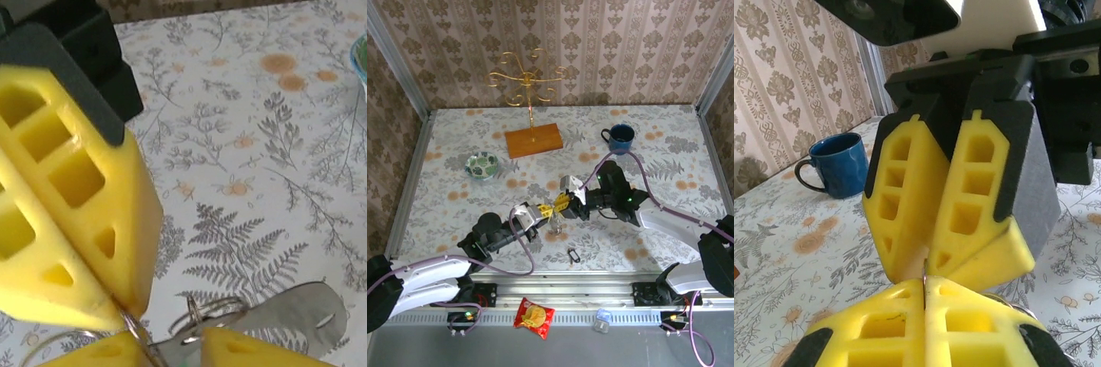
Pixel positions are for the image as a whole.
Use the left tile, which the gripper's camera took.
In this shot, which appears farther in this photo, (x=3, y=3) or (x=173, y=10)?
(x=173, y=10)

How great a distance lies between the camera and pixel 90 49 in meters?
0.138

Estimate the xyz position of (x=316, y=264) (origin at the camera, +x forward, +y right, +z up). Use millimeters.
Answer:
(291, 94, -57)

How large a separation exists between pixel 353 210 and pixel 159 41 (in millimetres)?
327

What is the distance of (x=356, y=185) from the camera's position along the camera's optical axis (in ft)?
1.105

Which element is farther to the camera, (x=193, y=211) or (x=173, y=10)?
(x=173, y=10)

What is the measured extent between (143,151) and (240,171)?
0.092 m

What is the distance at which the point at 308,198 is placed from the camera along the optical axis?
332mm

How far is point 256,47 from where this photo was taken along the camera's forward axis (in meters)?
0.494

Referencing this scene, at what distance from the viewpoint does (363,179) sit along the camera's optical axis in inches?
13.41

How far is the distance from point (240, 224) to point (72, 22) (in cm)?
21.9

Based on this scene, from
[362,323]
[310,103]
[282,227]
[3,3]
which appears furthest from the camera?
[310,103]

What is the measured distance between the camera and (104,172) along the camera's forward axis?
9.0cm

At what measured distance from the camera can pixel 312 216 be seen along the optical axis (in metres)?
0.319

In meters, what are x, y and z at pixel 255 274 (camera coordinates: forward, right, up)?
(0.289, 0.050, -0.064)

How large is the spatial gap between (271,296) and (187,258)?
0.065 metres

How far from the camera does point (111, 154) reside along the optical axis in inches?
3.59

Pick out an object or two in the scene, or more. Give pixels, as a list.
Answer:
- keyring [293, 308]
